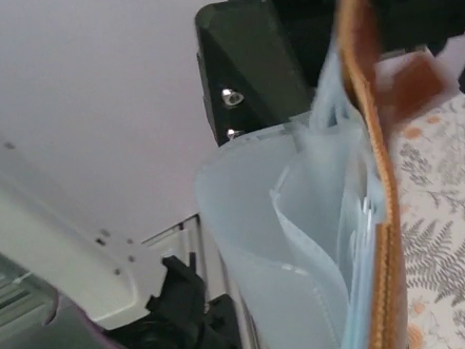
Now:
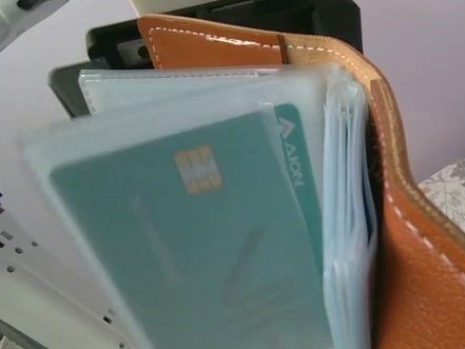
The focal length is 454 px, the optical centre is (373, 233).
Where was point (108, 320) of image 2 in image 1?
[101, 242]
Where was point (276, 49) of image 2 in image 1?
moved
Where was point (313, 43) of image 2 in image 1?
moved
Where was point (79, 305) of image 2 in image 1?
[67, 223]
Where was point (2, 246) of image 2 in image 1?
out of view
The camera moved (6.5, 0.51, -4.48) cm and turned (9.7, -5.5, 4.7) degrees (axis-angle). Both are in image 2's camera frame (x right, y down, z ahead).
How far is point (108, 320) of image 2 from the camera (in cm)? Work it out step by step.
Match in image 1: (101, 242)
Lens distortion: small
With the camera's turn undone = (101, 242) rotated by (-9.7, 5.5, -4.7) degrees = (157, 337)
Disparity in x = 157 − 108 = 49 px
Pixels from centre = 157 − 373 = -216 px
Depth = (focal length × move right − pixels from centre × move ahead) / disparity = (454 × 6.5 − (-216) × (-4.48)) / 49 = (2951 − 967.68) / 49 = 1983.32 / 49 = 40.5 cm
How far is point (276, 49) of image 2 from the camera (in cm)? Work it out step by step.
Match in image 1: it moved, so can't triangulate
Depth by eye ≈ 10.7 cm
